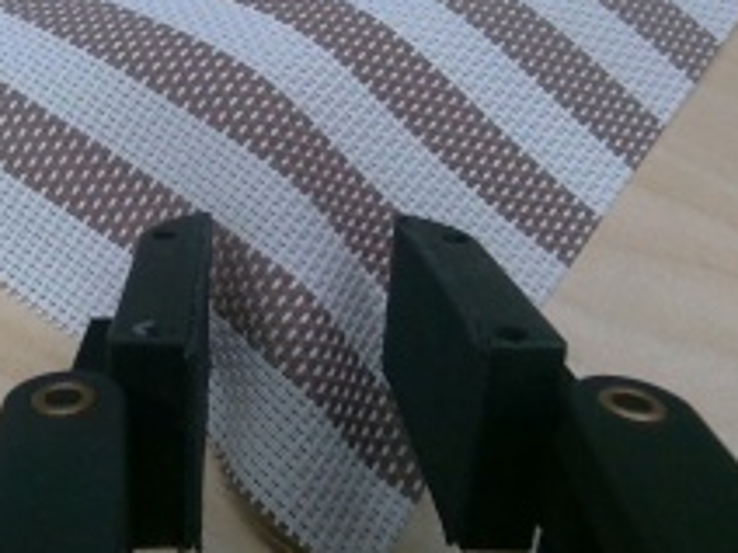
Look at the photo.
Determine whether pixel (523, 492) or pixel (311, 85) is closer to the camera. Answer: Pixel (523, 492).
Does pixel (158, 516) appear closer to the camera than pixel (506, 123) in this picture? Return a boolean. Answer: True
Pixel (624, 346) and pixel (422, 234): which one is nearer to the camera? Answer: Pixel (422, 234).
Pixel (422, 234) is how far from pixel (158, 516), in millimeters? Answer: 44mm.
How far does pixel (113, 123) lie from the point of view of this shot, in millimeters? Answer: 113mm.
